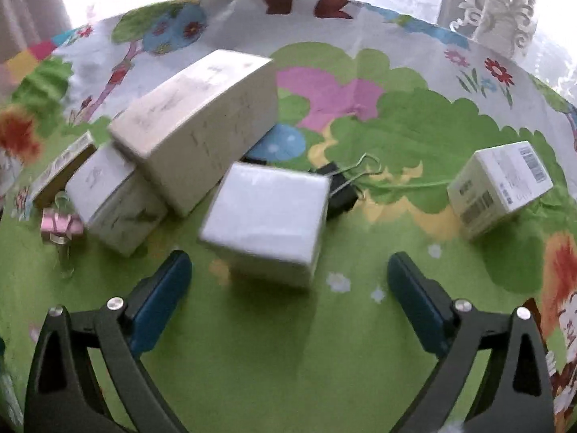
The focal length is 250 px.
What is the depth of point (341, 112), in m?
0.175
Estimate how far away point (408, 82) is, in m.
0.179
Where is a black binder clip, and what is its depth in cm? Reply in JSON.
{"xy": [338, 189], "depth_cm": 11.8}
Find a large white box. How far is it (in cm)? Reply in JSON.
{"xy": [201, 125], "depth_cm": 11.2}
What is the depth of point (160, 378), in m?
0.077
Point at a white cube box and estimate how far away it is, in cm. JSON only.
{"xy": [266, 221], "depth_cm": 7.9}
